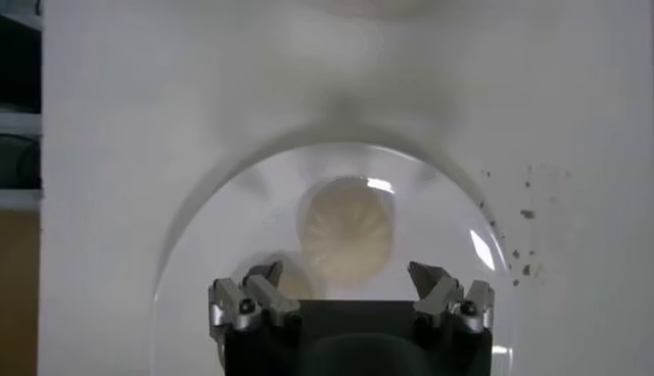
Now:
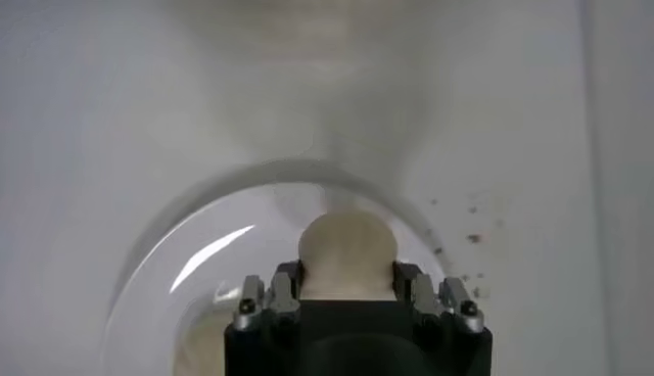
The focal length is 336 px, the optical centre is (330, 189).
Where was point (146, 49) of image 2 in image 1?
out of view
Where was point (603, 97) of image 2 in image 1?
out of view
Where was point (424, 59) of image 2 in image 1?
out of view
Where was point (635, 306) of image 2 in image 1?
out of view
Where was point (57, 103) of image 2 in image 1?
[96, 15]
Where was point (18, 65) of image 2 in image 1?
out of view
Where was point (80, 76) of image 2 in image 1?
out of view
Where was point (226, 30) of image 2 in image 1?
out of view
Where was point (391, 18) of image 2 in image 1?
out of view
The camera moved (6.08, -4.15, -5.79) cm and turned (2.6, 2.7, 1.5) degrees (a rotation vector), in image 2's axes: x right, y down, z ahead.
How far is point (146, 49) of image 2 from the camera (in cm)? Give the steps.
Same point in image 1: out of view, so can't triangulate
Depth by eye ≈ 34.6 cm
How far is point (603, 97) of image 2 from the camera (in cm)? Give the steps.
Same point in image 1: out of view, so can't triangulate
Depth by eye ≈ 37.0 cm
